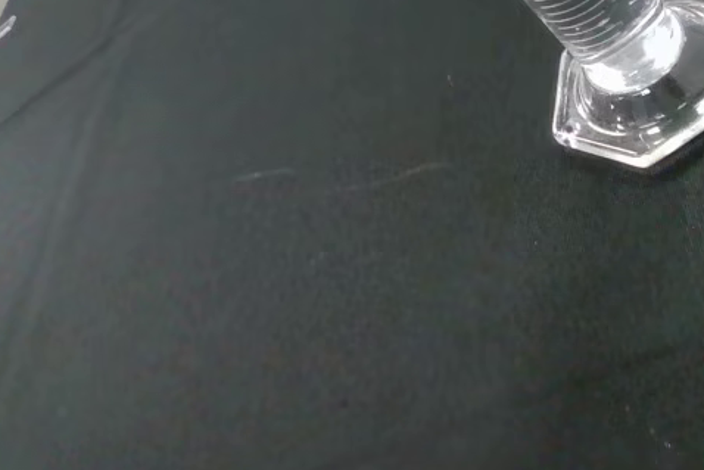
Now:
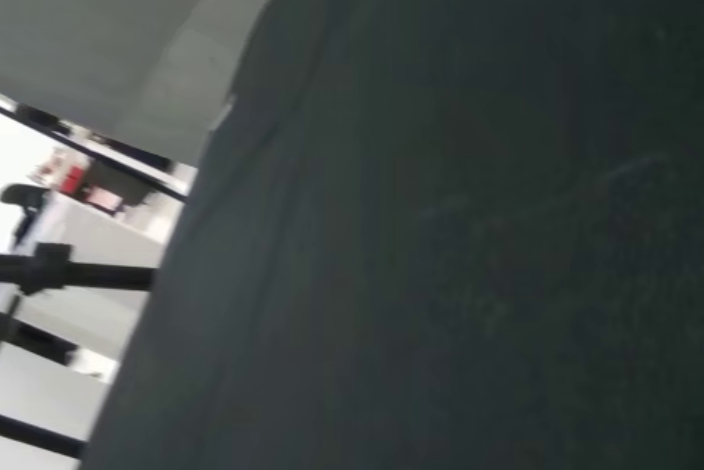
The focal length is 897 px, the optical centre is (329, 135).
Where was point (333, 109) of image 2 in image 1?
[147, 65]
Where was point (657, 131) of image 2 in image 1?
[442, 148]
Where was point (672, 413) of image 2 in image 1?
[438, 332]
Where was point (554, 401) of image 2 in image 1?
[357, 322]
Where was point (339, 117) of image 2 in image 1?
[155, 74]
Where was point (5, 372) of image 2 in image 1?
out of view
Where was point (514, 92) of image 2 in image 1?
[333, 93]
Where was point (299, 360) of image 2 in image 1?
[120, 281]
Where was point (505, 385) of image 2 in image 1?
[319, 310]
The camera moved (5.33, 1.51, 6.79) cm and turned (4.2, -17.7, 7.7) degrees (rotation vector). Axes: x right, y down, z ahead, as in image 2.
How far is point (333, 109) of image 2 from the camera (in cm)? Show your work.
In image 1: (147, 65)
Lens distortion: small
With the camera's turn undone = (147, 65) rotated by (-4.2, 17.7, -7.7) degrees = (423, 138)
Shift in x = 423 − 333 = 90 px
Pixels from centre = 423 − 329 = 94 px
Depth = (focal length × move right − pixels from centre × move ahead) ÷ shift = (897 × 5.33 − 94 × 6.79) ÷ 90 = (4781.01 − 638.26) ÷ 90 = 4142.75 ÷ 90 = 46.0 cm
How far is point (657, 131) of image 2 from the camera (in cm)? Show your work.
In image 1: (442, 148)
Lens distortion: small
With the camera's turn undone = (442, 148) rotated by (-4.2, 17.7, -7.7) degrees = (751, 182)
Shift in x = 751 − 657 = 94 px
Pixels from centre = 751 − 329 = 422 px
Depth = (focal length × move right − pixels from centre × move ahead) ÷ shift = (897 × 5.33 − 422 × 6.79) ÷ 94 = (4781.01 − 2865.38) ÷ 94 = 1915.63 ÷ 94 = 20.4 cm
